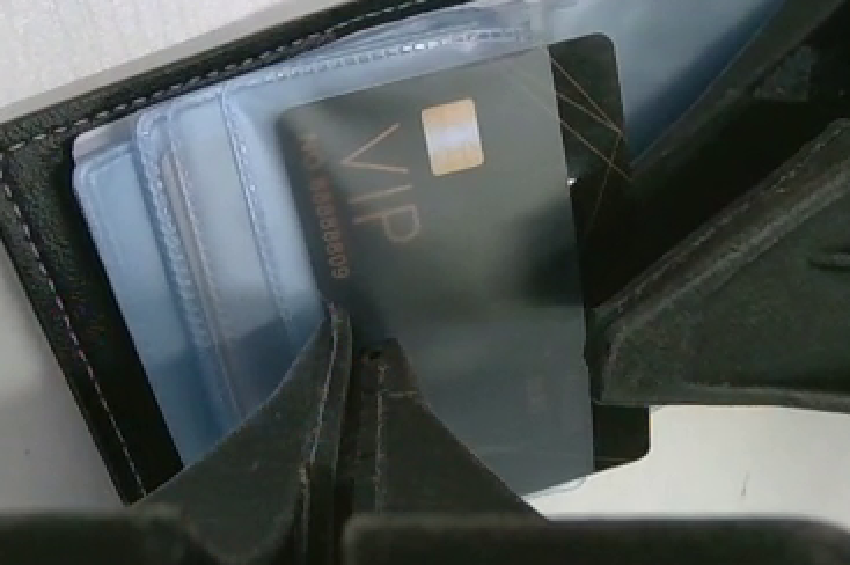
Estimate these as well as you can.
(1) Can you see the black card?
Solution: yep
(2) distance gripper fingertips→the bluish pockets at (207, 258) in inches? Tell me briefly.
Solution: The gap is 1.3 inches.
